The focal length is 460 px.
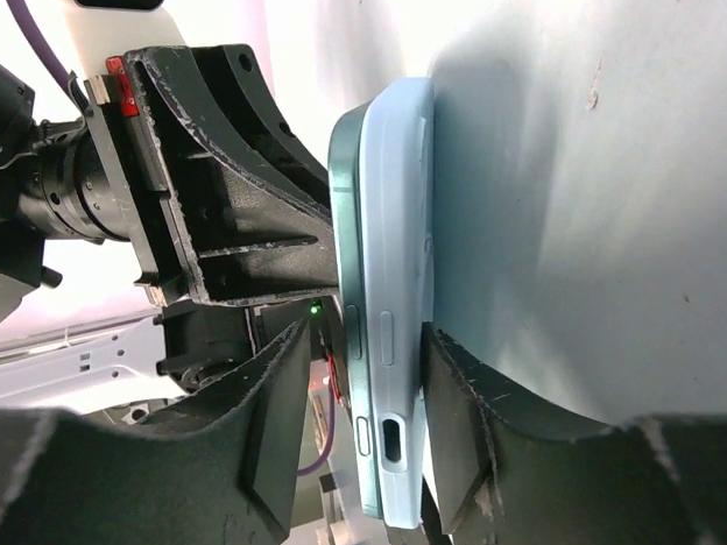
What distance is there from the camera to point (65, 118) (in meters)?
0.534

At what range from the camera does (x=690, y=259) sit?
0.075 meters

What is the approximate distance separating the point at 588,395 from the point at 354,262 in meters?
0.069

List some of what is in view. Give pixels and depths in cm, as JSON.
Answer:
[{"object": "case", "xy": [401, 227], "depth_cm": 11.8}]

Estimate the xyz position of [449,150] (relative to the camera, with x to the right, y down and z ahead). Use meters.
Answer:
(0.029, -0.041, 0.154)

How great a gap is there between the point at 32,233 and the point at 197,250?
4.87 inches

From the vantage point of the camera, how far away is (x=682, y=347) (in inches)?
3.15

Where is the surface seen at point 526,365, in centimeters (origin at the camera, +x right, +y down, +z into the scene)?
(4.8, 2.7, 13.3)

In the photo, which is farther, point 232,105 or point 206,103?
point 232,105

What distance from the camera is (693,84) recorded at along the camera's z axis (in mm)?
69

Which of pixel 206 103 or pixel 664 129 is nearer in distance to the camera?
pixel 664 129

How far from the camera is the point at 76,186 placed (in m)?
0.204

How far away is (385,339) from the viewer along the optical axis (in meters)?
0.130

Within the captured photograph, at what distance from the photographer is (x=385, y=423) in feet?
0.460

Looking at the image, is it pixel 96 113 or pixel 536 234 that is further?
pixel 96 113

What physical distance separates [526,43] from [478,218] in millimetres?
53

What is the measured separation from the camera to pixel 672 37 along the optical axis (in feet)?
0.233

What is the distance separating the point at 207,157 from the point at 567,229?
135mm
